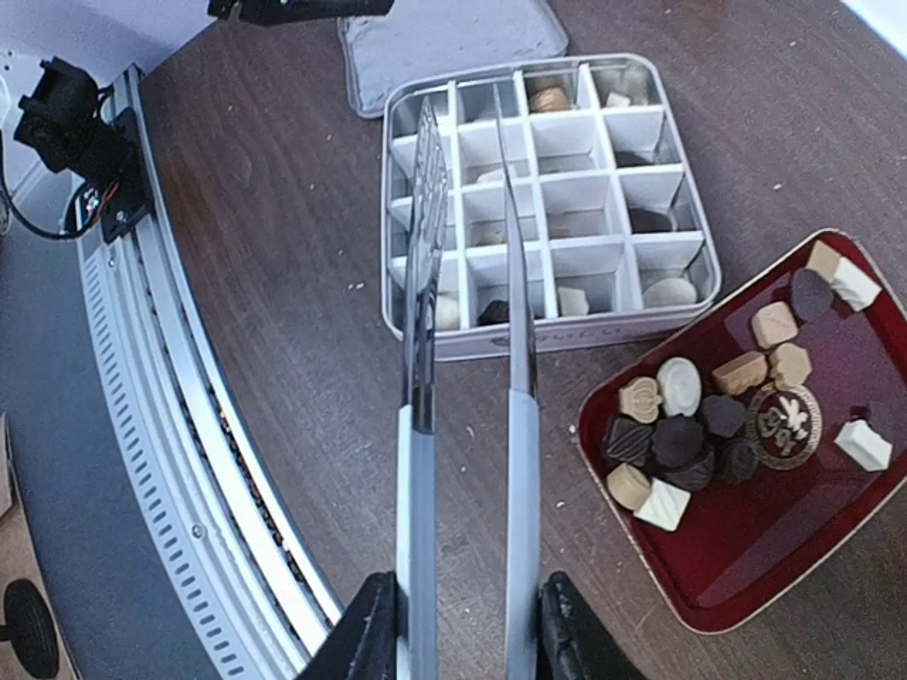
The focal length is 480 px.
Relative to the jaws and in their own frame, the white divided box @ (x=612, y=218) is 86 mm right, 43 mm up and 207 mm forward.
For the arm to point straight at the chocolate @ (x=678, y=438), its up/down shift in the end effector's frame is 61 mm down.
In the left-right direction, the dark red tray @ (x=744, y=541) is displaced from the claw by 167 mm right.
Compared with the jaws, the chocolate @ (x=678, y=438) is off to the right.
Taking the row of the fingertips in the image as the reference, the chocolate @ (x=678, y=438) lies above it.
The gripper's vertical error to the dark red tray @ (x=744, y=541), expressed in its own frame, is 119 mm down.
